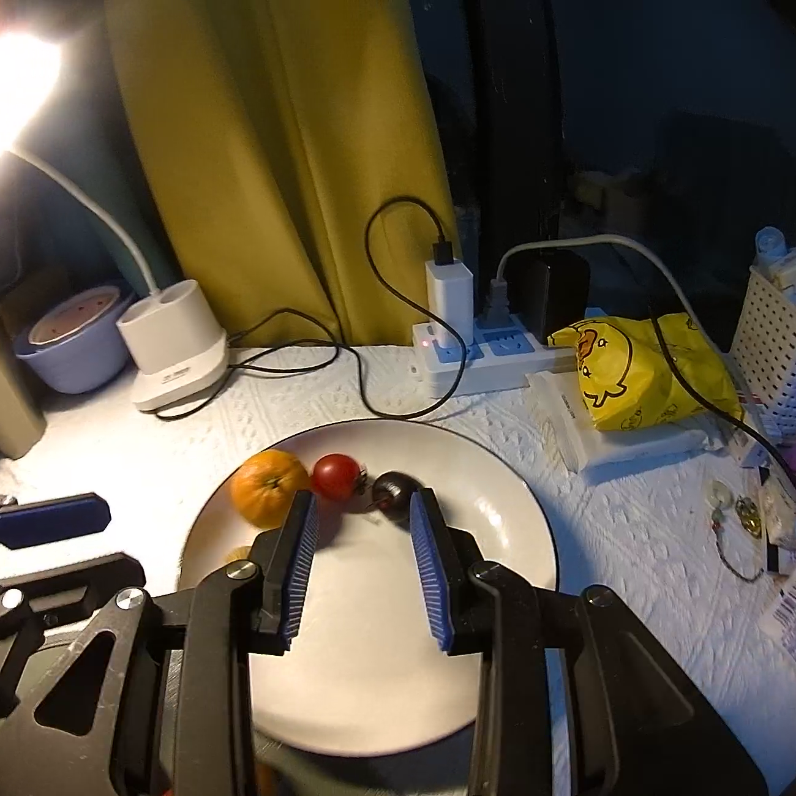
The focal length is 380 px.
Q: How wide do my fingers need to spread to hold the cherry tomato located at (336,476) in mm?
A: ~29 millimeters
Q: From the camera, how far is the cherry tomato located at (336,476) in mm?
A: ~196 millimeters
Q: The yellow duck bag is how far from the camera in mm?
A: ~180 millimeters
